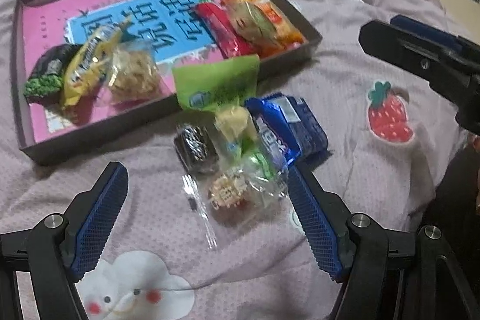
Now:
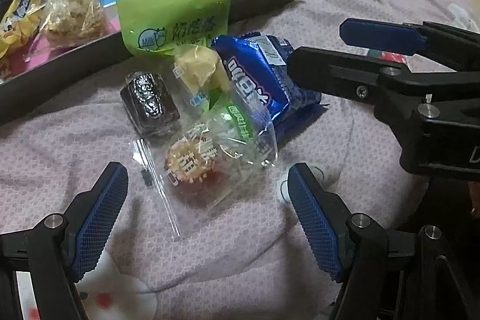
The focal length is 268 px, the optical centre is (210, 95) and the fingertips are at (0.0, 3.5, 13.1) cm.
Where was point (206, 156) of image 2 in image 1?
[240, 189]
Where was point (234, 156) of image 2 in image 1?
[259, 190]
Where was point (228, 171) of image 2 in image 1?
[254, 200]
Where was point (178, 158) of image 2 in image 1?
[219, 190]
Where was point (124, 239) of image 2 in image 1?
[173, 249]
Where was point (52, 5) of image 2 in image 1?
[117, 65]
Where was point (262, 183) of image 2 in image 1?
[278, 210]
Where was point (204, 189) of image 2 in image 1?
[237, 212]
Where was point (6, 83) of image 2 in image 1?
[81, 127]
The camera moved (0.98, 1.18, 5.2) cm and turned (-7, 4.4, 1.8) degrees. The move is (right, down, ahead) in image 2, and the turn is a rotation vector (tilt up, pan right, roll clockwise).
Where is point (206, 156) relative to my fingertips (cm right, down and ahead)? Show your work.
In image 1: (240, 189)
Lens distortion: too large to triangulate
Estimated depth ≈ 12.1 cm
Right of the camera = (x - centre x) × depth / focal length = (206 - 210) × 12.1 / 268 = -0.2 cm
Down from the camera = (y - centre y) × depth / focal length = (156 - 95) × 12.1 / 268 = 2.8 cm
Offset = (right, down, depth) - fingertips = (-0.2, 2.8, 12.1) - (0.0, 3.5, 13.1) = (-0.2, -0.7, -1.0) cm
Would the fingertips close on that exact spot? yes
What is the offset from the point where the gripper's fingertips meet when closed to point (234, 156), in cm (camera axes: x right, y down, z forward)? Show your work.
In image 1: (259, 190)
Lens distortion: small
Corrected for the turn = (259, 190) rotated by (7, -4.4, -1.8) degrees = (239, 152)
Disparity in x = 239 - 234 = 5 px, too small to triangulate
Estimated depth ≈ 12.4 cm
Right of the camera = (x - centre x) × depth / focal length = (234 - 210) × 12.4 / 268 = 1.1 cm
Down from the camera = (y - centre y) × depth / focal length = (156 - 95) × 12.4 / 268 = 2.8 cm
Offset = (right, down, depth) - fingertips = (1.1, 2.8, 12.4) - (0.0, 3.5, 13.1) = (1.1, -0.7, -0.7) cm
Would the fingertips close on that exact spot? yes
